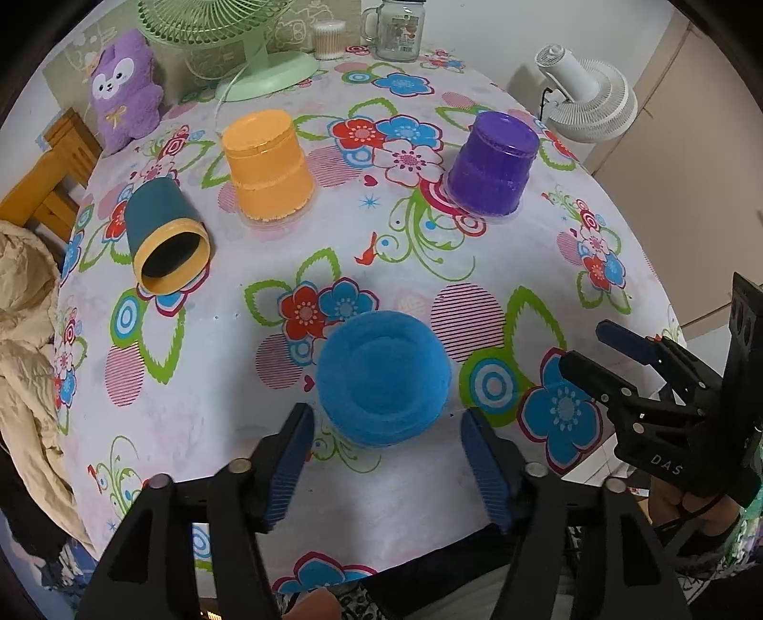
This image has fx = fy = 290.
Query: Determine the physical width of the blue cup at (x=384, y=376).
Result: 5.2 cm
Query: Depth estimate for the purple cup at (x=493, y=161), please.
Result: 17.9 cm
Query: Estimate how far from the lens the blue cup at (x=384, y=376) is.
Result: 11.1 cm
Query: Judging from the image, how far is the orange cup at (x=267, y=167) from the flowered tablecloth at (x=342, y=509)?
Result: 23.5 cm
